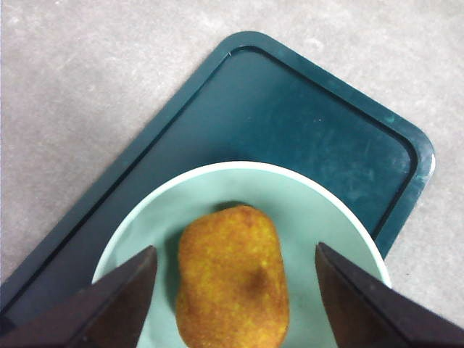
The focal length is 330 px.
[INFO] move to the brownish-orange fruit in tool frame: Left: 0.003 m, down: 0.028 m, forward: 0.010 m
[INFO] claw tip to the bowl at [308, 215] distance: 0.052 m
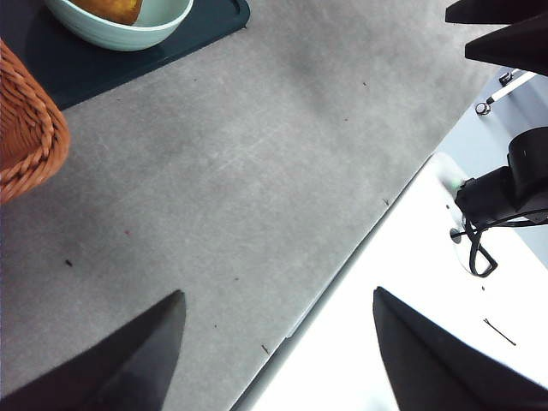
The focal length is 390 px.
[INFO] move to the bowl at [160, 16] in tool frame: Left: 0.108 m, up: 0.107 m, forward: 0.280 m
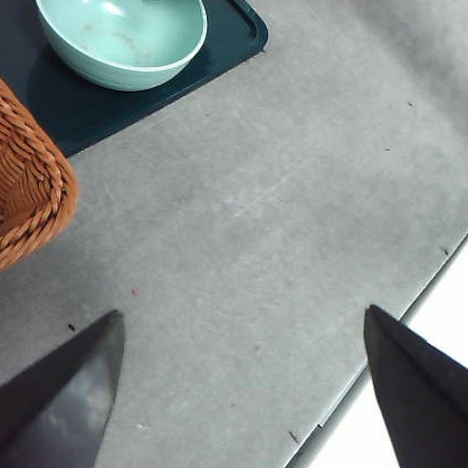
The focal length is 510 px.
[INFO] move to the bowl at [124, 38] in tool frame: Left: 0.101 m, up: 0.050 m, forward: 0.334 m
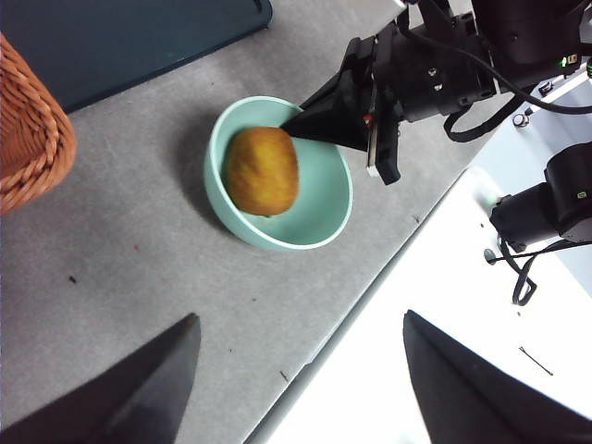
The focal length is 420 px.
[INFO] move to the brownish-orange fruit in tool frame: Left: 0.031 m, up: 0.005 m, forward: 0.199 m
